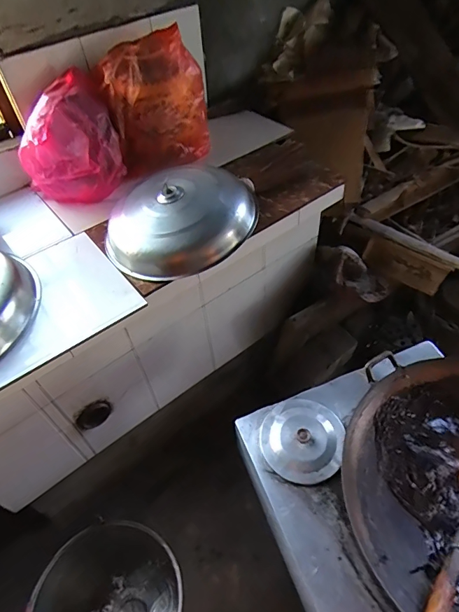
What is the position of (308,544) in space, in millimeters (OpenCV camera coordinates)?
(120, 359, 613)

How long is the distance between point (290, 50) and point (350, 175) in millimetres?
539

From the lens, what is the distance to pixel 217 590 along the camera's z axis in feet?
3.602

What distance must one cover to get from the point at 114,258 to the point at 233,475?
0.796m

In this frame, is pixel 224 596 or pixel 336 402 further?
pixel 224 596

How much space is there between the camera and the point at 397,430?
0.696 meters

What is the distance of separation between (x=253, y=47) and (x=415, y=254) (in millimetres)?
862

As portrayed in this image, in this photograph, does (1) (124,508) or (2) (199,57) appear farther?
(1) (124,508)

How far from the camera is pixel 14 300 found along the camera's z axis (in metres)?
0.786

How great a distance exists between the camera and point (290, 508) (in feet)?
2.124

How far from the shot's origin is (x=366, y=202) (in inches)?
48.45

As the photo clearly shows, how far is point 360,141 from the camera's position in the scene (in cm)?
119.8

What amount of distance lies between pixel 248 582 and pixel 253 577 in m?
0.019

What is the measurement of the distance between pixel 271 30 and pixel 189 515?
1572 mm

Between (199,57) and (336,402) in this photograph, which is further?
(199,57)

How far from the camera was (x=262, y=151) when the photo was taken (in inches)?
42.45

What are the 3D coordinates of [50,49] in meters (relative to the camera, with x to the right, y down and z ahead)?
(-0.427, -0.610, 0.968)

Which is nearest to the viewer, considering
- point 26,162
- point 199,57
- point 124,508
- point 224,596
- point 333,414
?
point 333,414

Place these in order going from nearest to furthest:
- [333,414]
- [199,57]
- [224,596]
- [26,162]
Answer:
[333,414] → [26,162] → [224,596] → [199,57]

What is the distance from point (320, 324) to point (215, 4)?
99.3 centimetres

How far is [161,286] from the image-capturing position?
818 mm

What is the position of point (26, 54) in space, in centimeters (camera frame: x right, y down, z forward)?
(-49.1, -60.8, 98.3)

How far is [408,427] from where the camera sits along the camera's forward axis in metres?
0.702
